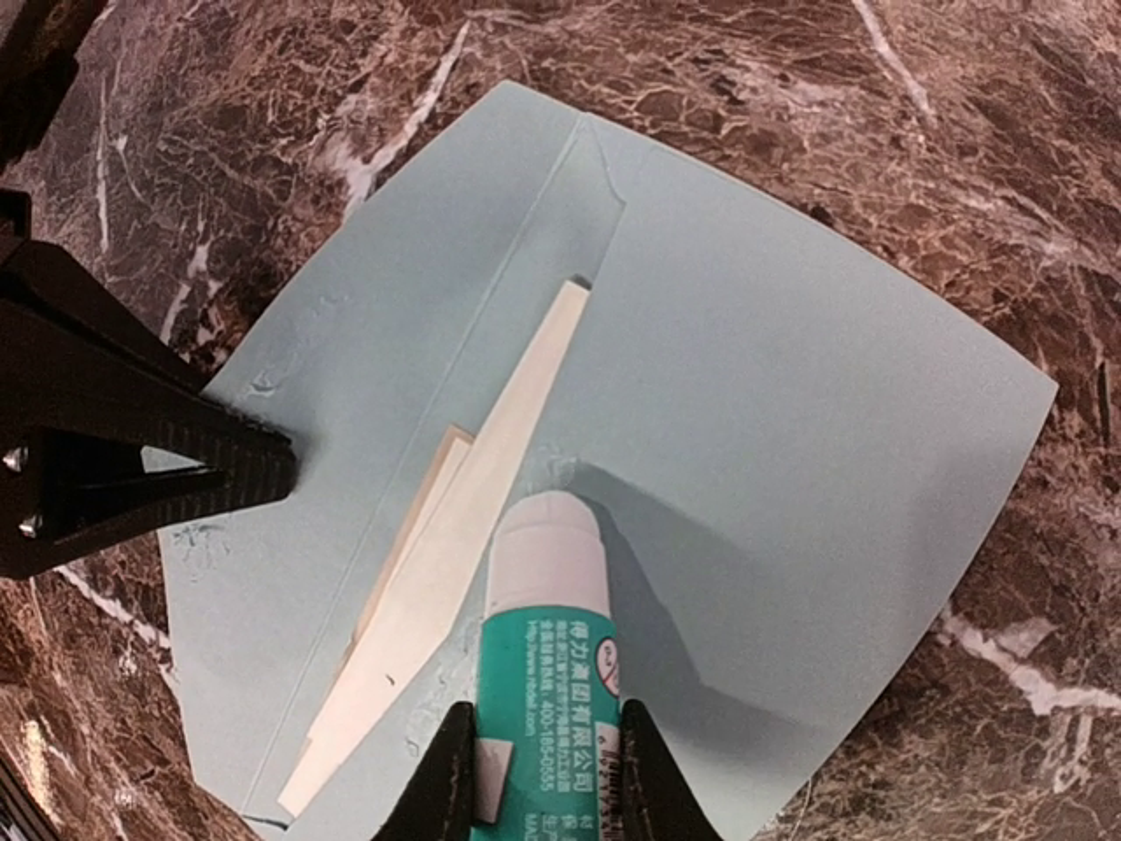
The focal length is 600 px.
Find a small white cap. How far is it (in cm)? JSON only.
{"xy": [547, 551], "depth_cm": 9.7}
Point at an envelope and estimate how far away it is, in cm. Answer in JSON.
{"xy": [792, 437], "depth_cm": 10.4}
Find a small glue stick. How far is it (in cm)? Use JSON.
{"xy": [547, 780], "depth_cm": 6.9}
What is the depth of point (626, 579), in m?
0.113
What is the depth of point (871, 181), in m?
0.098
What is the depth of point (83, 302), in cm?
9.8
